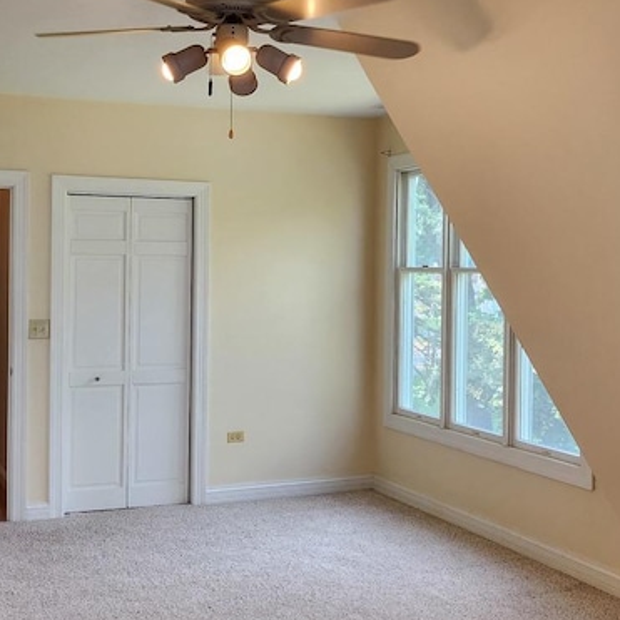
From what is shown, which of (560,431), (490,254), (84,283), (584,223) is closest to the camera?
(584,223)

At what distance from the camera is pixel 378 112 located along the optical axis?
6.31 meters

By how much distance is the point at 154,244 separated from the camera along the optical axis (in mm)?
6079

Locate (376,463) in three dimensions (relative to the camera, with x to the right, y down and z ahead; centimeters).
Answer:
(46, 107, 670)

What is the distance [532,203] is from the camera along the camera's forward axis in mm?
3131

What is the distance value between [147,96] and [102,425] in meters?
2.06

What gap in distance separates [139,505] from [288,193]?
2.26 metres

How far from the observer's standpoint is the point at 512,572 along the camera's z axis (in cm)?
490

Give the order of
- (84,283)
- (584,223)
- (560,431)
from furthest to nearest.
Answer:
(84,283), (560,431), (584,223)

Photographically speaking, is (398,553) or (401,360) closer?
(398,553)

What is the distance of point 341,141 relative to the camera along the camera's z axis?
6.51 metres

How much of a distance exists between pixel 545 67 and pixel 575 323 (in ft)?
3.10

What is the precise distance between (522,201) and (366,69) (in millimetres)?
824

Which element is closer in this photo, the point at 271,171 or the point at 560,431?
the point at 560,431

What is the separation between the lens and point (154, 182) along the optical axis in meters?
5.97

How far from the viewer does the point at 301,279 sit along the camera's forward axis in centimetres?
646

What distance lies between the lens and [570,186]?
290cm

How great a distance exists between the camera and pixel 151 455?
613 cm

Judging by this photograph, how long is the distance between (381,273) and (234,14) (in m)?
4.04

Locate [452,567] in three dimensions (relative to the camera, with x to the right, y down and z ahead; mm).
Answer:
(727, 1320, 4973)

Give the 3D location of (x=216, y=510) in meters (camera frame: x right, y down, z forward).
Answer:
(-0.59, 1.26, 6.03)

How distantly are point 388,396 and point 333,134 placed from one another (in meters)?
1.82
